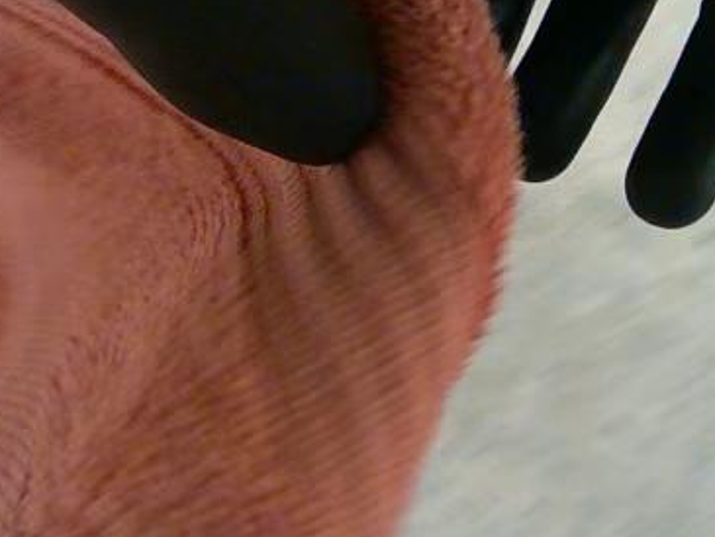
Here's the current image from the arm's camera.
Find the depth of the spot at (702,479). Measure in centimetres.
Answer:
51 centimetres
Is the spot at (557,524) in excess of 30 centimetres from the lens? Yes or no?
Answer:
yes
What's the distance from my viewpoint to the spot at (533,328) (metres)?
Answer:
0.54 metres
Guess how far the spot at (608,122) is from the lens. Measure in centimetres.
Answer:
57 centimetres
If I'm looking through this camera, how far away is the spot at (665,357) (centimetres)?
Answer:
53 centimetres
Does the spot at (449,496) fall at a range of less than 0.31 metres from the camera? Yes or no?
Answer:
no
